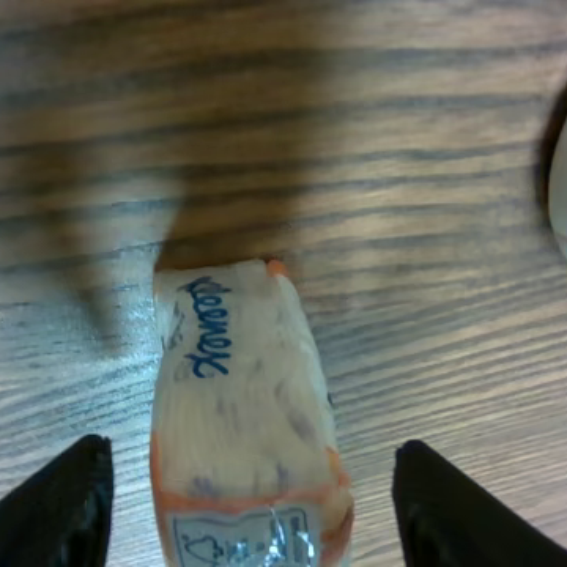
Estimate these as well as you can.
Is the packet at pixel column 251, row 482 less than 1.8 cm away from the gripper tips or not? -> No
